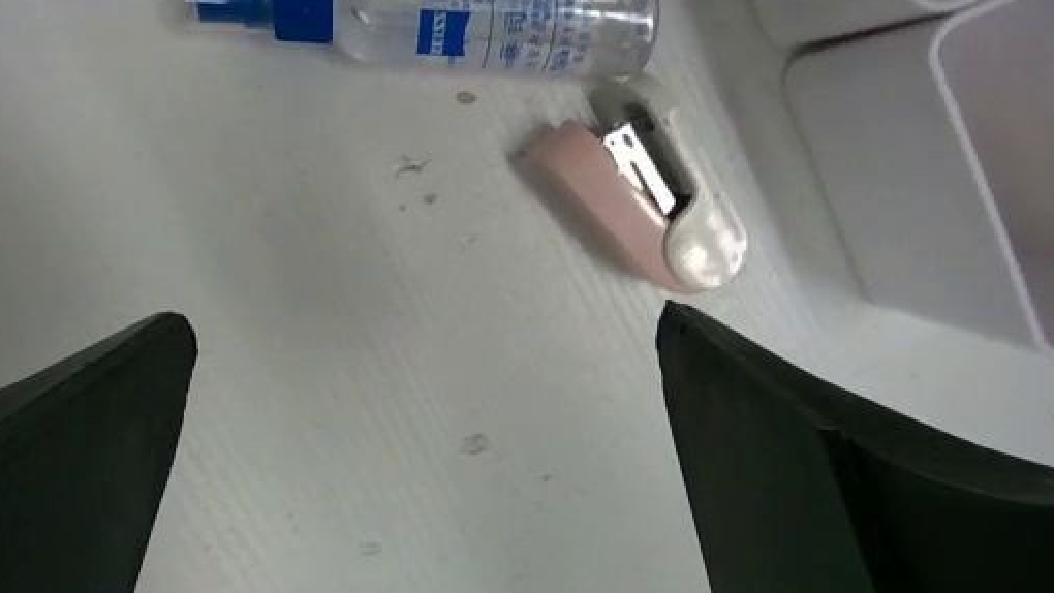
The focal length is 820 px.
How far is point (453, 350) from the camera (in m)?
0.25
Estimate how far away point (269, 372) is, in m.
0.24
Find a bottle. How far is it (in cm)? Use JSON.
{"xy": [432, 9], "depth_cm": 21.5}
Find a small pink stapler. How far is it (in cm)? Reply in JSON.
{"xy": [643, 184], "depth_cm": 23.8}
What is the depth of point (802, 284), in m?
0.27
